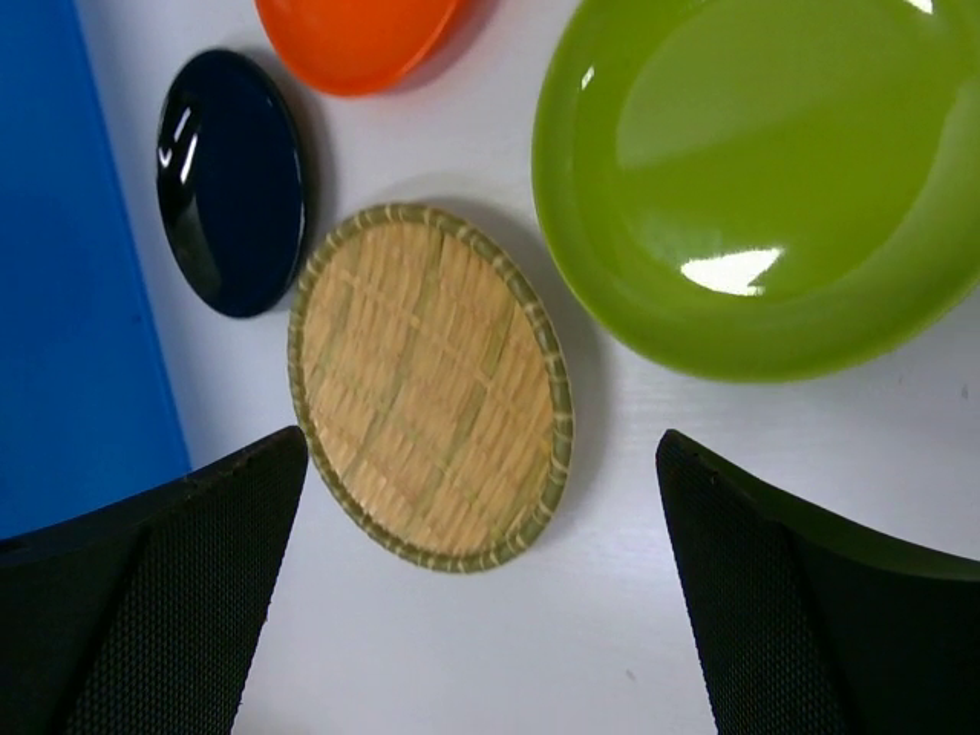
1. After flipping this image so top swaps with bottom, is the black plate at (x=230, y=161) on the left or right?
left
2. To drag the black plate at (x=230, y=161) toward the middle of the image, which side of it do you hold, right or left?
right
